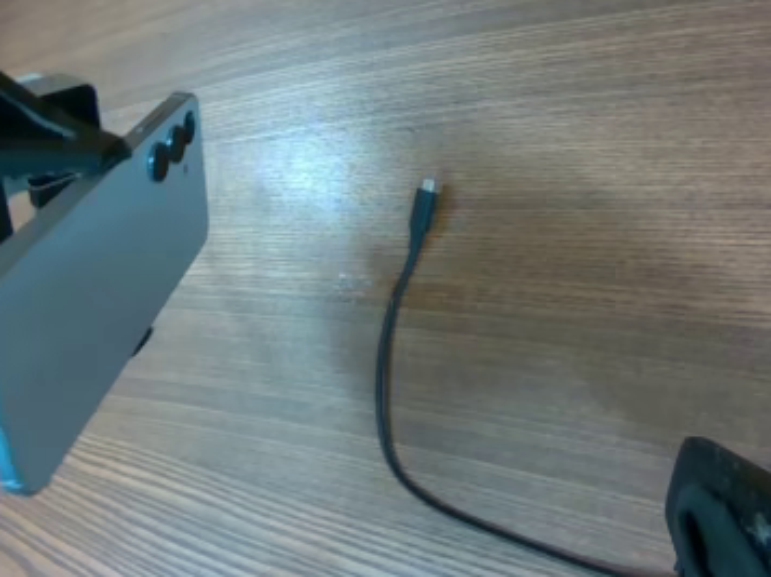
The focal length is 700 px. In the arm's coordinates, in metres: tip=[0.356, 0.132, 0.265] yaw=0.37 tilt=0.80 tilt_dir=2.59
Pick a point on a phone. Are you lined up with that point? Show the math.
Phone: pixel (48, 314)
Where the gripper would land if lowered vertically: (649, 380)
Gap right in the picture ≈ -0.115 m
Gap up in the picture ≈ 0.024 m
Picture right, in the arm's axes = (cos(yaw), sin(yaw)) = (cos(0.37), sin(0.37)) = (0.932, 0.362)
Picture up, in the arm's axes = (-sin(yaw), cos(yaw)) = (-0.362, 0.932)
Move = gap right × picture right + gap up × picture up = -0.115 × (0.932, 0.362) + 0.024 × (-0.362, 0.932) = (-0.116, -0.019) m
Target = tip + move = (0.356, 0.132) + (-0.116, -0.019) = (0.240, 0.113) m
Length of the move = √((-0.116)² + (-0.019)²) = 0.118 m
Lined up (within 0.02 m)? 0.118 ≥ 0.02, so no
